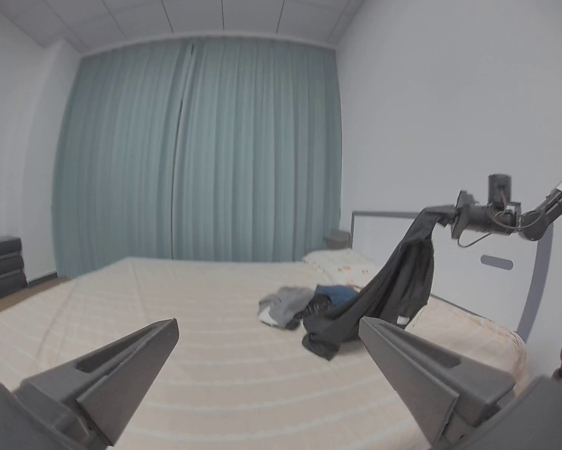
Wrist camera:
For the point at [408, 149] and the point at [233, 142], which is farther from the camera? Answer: It's the point at [233, 142].
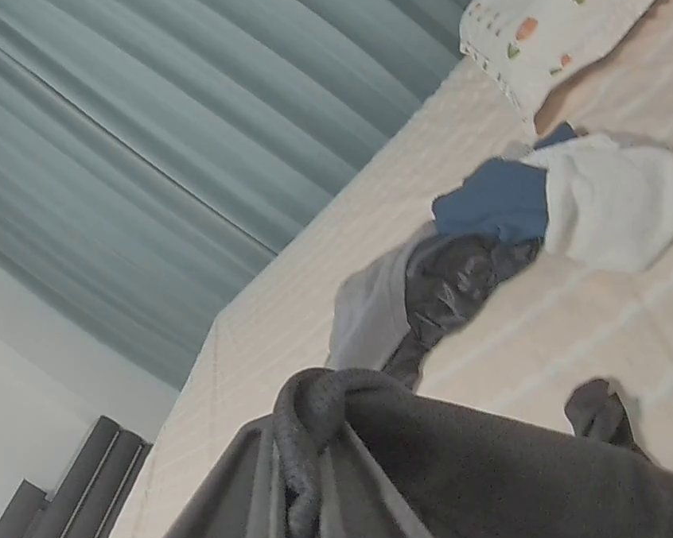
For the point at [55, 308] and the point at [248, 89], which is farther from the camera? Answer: It's the point at [55, 308].
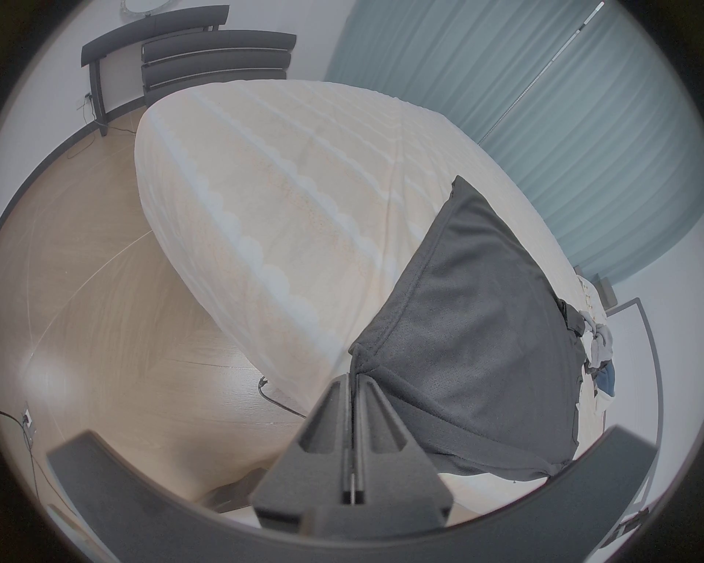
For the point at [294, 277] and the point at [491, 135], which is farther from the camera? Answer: It's the point at [491, 135].
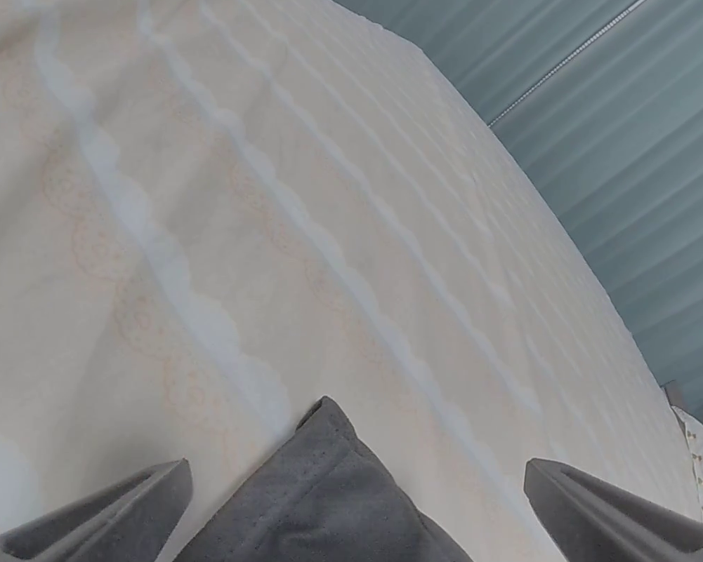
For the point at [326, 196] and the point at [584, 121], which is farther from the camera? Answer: It's the point at [584, 121].
